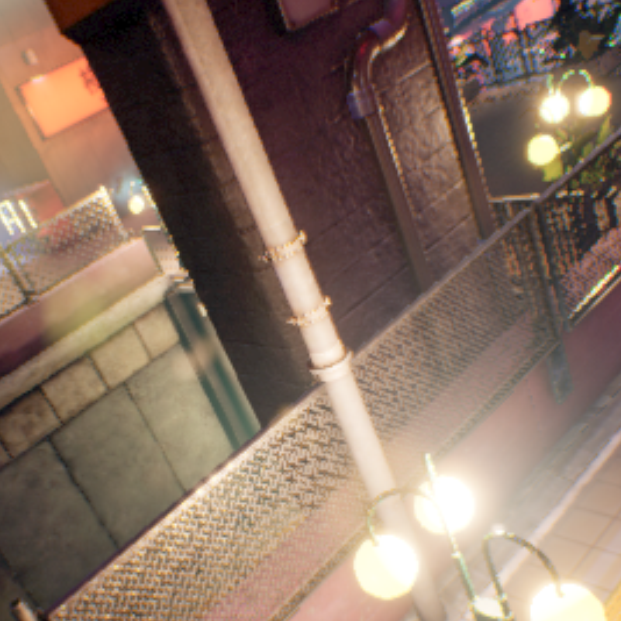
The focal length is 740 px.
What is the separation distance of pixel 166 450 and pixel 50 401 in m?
3.04

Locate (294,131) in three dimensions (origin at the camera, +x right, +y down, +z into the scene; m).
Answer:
(-0.17, -1.49, 6.61)

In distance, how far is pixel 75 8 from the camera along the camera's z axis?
20.2ft

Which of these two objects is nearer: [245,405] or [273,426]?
[273,426]

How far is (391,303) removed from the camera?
7542 mm

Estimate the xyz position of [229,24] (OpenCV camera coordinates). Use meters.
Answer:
(-0.67, -2.21, 6.12)

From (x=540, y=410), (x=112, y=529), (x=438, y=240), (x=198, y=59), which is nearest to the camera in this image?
(x=198, y=59)

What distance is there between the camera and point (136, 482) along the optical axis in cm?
1581

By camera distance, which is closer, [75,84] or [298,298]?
[298,298]

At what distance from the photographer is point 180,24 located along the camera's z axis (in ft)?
12.6

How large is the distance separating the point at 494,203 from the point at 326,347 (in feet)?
17.7

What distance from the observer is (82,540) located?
1498 centimetres

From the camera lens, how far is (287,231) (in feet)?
14.0

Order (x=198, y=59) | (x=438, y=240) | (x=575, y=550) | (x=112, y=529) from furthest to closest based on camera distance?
(x=112, y=529)
(x=438, y=240)
(x=575, y=550)
(x=198, y=59)

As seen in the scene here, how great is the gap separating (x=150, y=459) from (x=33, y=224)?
10925 mm

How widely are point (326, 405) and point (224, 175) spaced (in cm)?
246

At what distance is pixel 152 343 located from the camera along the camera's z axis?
15.9m

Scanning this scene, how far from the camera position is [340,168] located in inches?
275

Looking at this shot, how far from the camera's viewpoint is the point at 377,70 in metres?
7.24

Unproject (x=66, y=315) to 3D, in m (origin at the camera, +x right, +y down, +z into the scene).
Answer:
(-5.00, 0.14, 14.81)

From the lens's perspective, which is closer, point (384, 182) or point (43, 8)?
point (384, 182)

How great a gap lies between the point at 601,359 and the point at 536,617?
15.5 ft

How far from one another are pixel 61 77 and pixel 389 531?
20999 millimetres
